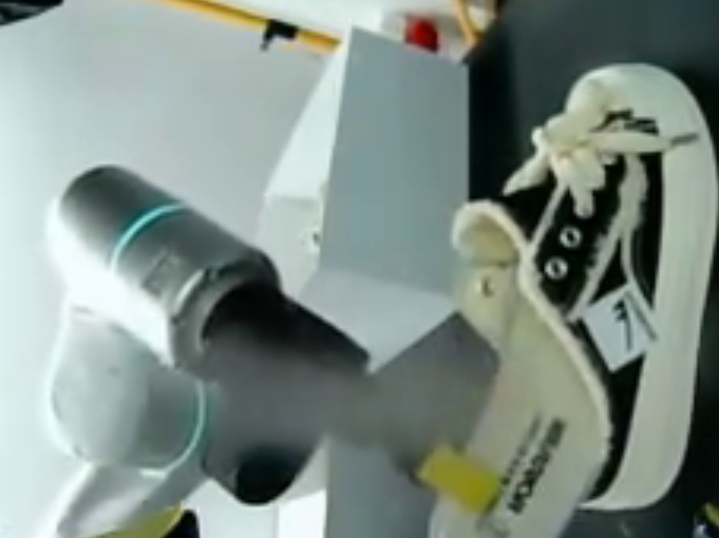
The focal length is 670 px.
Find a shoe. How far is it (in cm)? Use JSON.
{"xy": [590, 257], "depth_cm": 32.3}
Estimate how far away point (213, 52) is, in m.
2.030
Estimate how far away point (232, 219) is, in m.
1.869
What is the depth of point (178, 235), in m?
0.405
